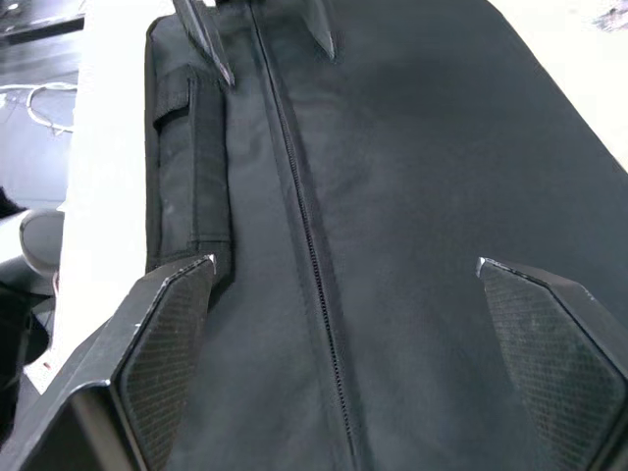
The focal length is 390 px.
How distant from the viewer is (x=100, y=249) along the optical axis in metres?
0.25

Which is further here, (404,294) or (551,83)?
(551,83)

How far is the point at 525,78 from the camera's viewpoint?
0.897 ft

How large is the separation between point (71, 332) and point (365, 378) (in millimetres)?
170

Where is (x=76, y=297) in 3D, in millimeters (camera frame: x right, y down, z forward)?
(-143, 40, 230)

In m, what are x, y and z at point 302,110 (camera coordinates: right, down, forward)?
(-0.007, -0.077, 0.245)

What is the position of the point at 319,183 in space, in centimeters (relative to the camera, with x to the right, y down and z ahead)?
(0.3, -2.8, 22.1)

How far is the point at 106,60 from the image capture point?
34.2cm

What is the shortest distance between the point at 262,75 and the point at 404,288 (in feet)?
0.58

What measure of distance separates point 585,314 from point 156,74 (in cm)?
31.3

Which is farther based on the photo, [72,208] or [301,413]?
[72,208]

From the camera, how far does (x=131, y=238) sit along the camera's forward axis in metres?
0.25

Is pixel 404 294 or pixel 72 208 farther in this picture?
pixel 72 208

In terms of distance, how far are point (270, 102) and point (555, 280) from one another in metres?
0.21

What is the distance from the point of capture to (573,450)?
66 mm

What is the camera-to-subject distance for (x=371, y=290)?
187mm

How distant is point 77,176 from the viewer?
0.910 feet

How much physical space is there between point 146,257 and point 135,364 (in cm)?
19.2

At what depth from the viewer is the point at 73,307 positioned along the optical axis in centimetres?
22.7

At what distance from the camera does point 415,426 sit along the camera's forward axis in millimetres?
155

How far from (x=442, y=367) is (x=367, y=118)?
152mm
